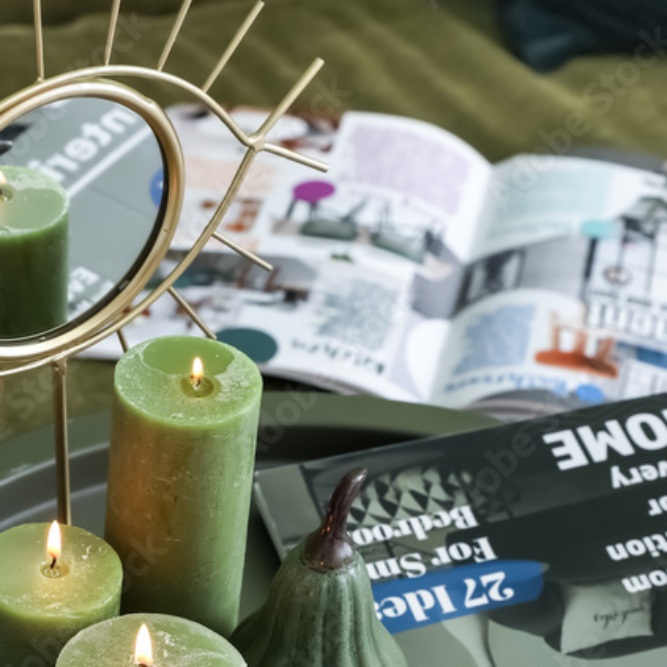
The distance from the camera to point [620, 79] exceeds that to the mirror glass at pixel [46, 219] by 2.4 feet.
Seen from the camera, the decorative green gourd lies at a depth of 2.8 feet.
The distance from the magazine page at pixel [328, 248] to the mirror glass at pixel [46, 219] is 1.8 feet.
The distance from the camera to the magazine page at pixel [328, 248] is 4.4 feet.
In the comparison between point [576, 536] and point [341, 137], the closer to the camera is point [576, 536].
